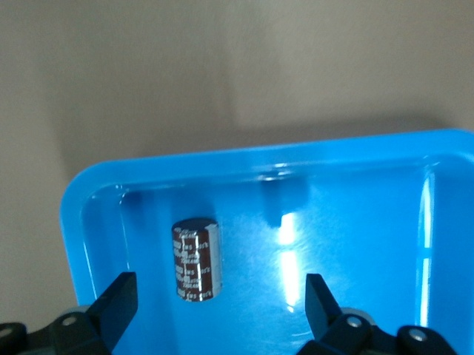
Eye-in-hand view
Tell me the x, y, z offset in cm from the gripper's fingertips to the brown capacitor, along camera axes x right, y down, z forward.
(-1.5, -1.5, 0.8)

